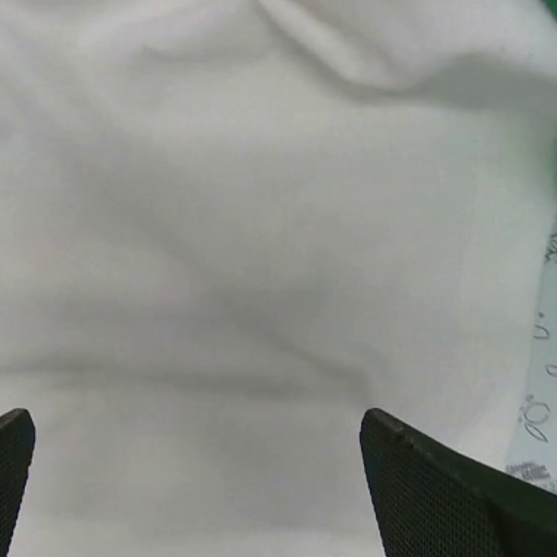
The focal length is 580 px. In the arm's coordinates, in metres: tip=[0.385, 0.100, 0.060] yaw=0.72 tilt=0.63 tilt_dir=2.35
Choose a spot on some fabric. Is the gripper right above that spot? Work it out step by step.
Fabric: pixel (202, 225)
Where the gripper would land: (203, 367)
Error right in the picture ≈ 0.000 m
Error up in the picture ≈ 0.048 m
Picture right, in the arm's axes = (cos(yaw), sin(yaw)) = (cos(0.72), sin(0.72)) = (0.752, 0.659)
Picture up, in the arm's axes = (-sin(yaw), cos(yaw)) = (-0.659, 0.752)
Move = error right × picture right + error up × picture up = 0.000 × (0.752, 0.659) + 0.048 × (-0.659, 0.752) = (-0.032, 0.036) m
Target = tip + move = (0.385, 0.100) + (-0.032, 0.036) = (0.353, 0.136) m
Length of the move = √((-0.032)² + 0.036²) = 0.048 m
Lined up (within 0.02 m)? 0.048 ≥ 0.02, so no
